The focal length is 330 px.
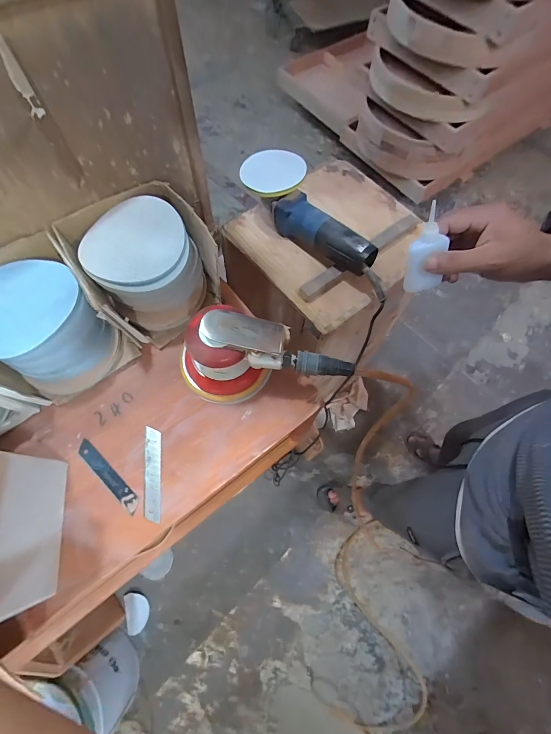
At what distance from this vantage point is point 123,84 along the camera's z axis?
34.6cm

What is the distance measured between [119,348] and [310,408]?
24.7 cm

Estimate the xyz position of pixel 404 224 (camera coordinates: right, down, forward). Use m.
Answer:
(0.257, -0.285, 0.657)

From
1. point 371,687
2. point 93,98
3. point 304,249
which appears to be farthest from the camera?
point 371,687

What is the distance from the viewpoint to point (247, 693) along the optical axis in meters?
1.018

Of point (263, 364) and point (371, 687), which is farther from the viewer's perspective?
point (371, 687)

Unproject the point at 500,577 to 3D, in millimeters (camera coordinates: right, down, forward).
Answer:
(262, 245, 384)

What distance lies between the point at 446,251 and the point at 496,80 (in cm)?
167.1

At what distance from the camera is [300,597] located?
1.112 m

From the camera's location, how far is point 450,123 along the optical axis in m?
1.478

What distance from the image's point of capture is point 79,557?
0.342 metres

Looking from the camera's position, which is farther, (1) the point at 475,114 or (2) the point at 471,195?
(2) the point at 471,195

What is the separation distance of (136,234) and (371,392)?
3.941 feet

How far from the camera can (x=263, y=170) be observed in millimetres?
583

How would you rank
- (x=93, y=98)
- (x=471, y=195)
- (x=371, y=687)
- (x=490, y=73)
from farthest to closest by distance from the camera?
(x=471, y=195)
(x=490, y=73)
(x=371, y=687)
(x=93, y=98)

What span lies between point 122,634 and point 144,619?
3.29 inches

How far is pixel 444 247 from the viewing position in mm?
352

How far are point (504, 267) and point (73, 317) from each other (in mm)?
447

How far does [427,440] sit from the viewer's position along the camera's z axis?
1.275 metres

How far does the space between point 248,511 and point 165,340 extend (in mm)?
942

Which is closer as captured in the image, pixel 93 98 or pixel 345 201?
pixel 93 98

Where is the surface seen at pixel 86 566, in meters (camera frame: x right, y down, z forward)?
(-0.192, 0.203, 0.335)

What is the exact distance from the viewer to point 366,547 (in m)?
1.179
